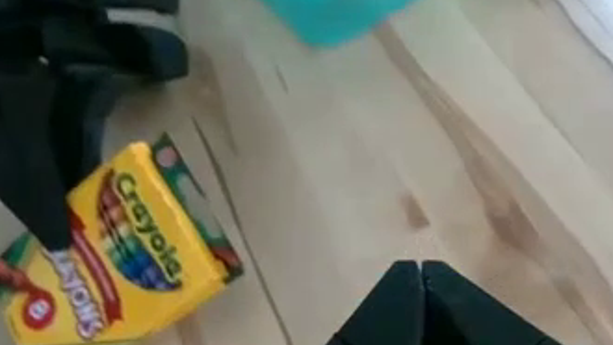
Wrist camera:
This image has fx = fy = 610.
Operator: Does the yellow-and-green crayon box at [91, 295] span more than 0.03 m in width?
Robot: Yes
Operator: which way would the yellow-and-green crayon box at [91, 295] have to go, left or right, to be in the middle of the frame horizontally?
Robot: right
